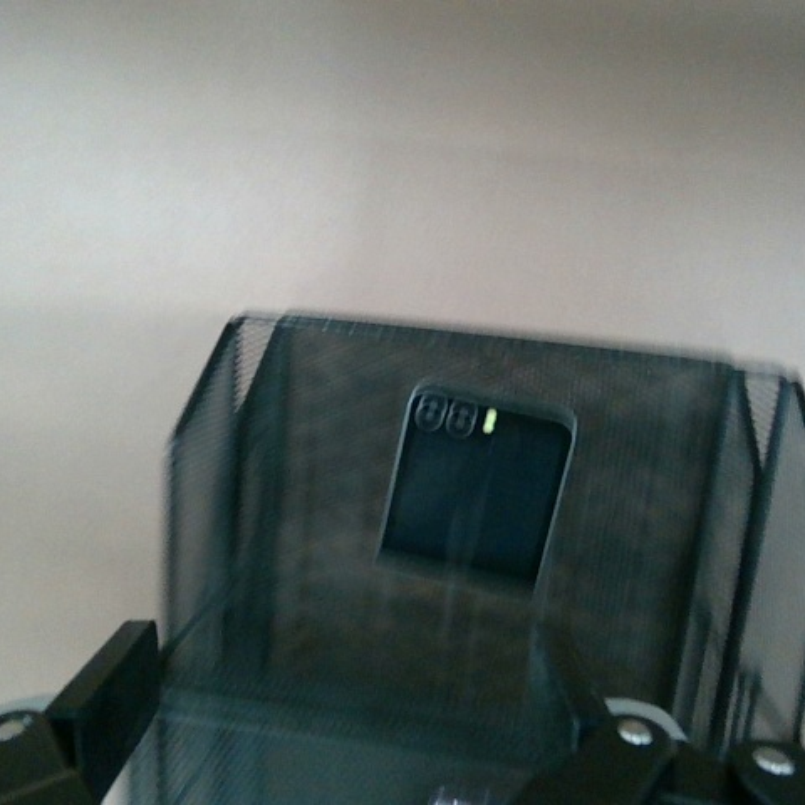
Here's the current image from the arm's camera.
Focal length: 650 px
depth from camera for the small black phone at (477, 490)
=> Somewhere near 280 millimeters.
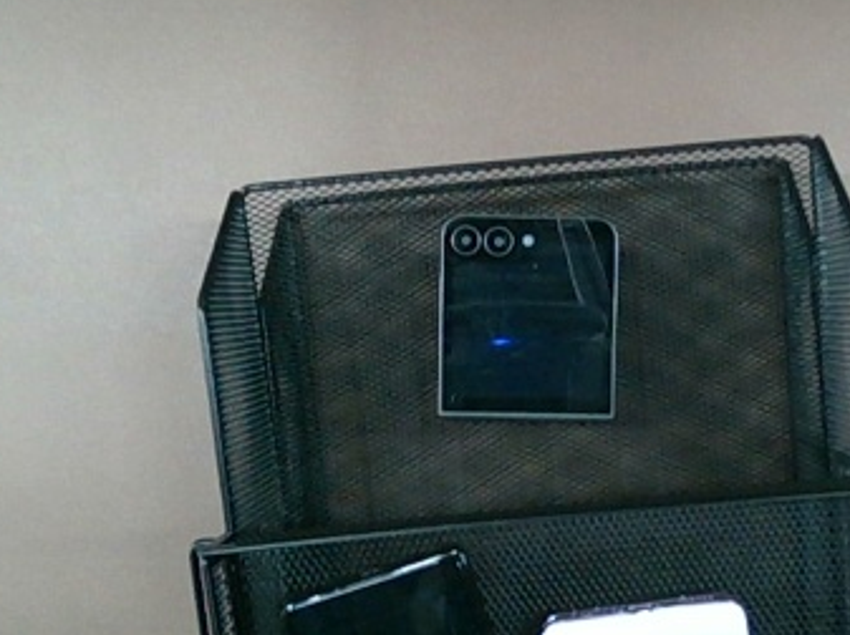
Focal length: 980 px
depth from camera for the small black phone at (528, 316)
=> Somewhere near 398 millimeters.
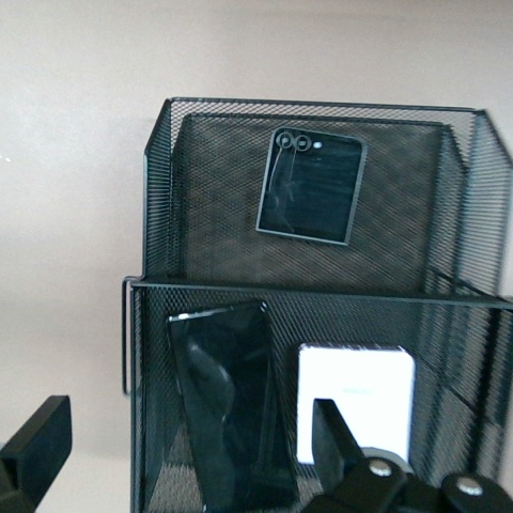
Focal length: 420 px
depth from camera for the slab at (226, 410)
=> Somewhere near 292 millimeters.
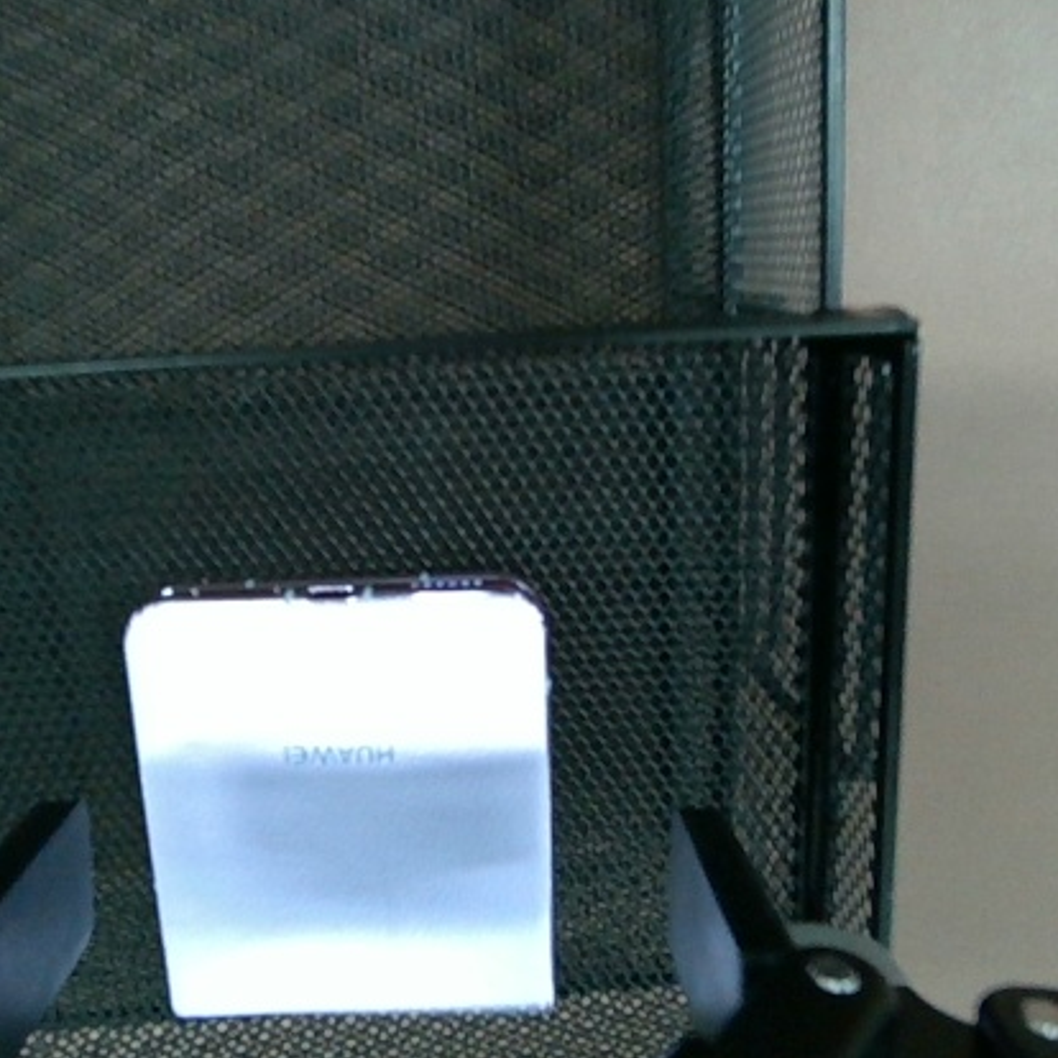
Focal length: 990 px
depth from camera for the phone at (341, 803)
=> Somewhere near 179 millimeters.
